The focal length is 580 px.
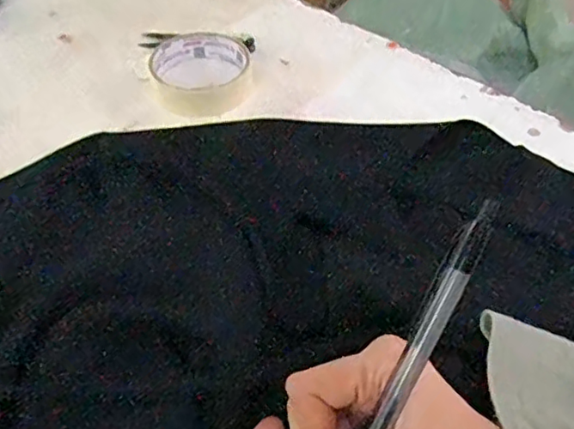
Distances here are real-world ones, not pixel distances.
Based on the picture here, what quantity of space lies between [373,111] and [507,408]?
0.266 m

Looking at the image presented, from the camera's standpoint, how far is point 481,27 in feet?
2.720

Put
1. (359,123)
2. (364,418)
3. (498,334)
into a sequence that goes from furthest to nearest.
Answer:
(359,123) → (498,334) → (364,418)

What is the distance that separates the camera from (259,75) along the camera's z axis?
0.484m

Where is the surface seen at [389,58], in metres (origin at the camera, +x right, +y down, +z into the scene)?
(0.091, -0.138, 0.511)

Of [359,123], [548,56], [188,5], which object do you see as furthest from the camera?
[548,56]

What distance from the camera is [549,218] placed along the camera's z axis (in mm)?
377

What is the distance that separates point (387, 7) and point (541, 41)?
228 millimetres

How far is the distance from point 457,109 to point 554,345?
222 mm

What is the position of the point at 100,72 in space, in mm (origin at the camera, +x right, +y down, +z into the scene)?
(-160, -123, 497)

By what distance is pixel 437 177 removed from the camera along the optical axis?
405mm

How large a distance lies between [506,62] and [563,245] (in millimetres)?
535

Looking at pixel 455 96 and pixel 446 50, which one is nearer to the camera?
pixel 455 96

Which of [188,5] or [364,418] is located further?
[188,5]

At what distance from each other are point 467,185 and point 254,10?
0.286 m

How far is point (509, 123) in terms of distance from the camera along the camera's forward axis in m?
0.452

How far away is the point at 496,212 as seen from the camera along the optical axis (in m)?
0.386

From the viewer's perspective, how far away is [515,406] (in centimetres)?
25.7

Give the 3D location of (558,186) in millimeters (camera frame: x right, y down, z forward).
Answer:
(185, -19, 393)

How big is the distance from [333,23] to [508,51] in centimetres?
39.8

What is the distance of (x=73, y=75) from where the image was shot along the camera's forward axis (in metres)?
0.493

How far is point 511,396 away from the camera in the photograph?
0.853 ft
